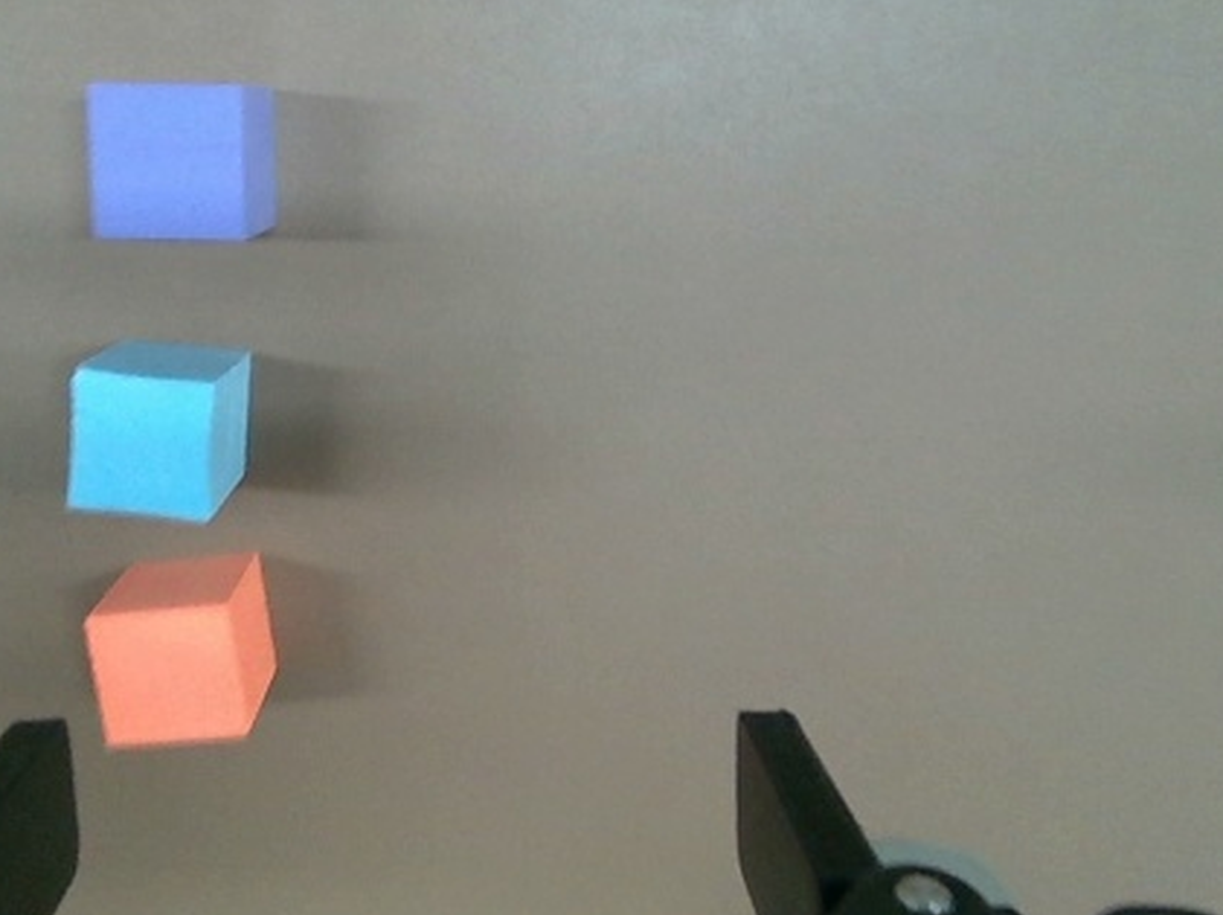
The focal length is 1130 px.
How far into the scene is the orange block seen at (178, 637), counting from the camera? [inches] 18.6in.
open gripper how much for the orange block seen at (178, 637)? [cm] 7.9cm.
